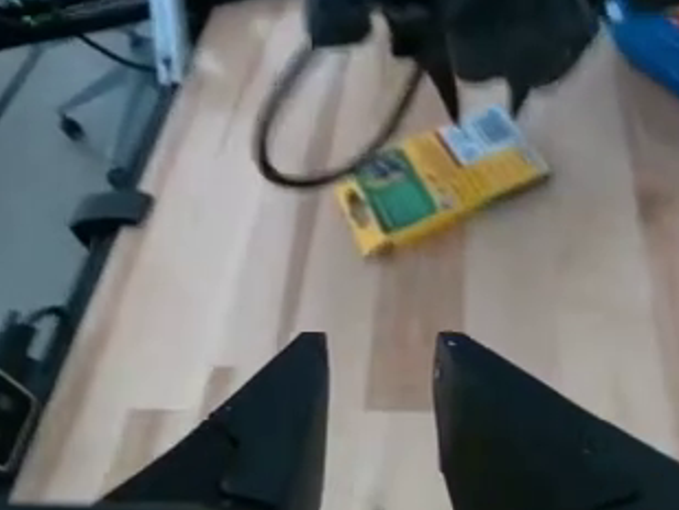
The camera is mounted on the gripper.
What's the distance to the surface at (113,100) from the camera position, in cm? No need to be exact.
225 cm
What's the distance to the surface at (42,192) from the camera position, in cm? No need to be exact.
204 cm
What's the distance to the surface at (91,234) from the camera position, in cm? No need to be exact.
49 cm
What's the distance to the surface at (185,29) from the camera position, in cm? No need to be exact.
61 cm
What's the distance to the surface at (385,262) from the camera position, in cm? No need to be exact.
40 cm
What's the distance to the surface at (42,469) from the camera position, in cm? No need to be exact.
37 cm
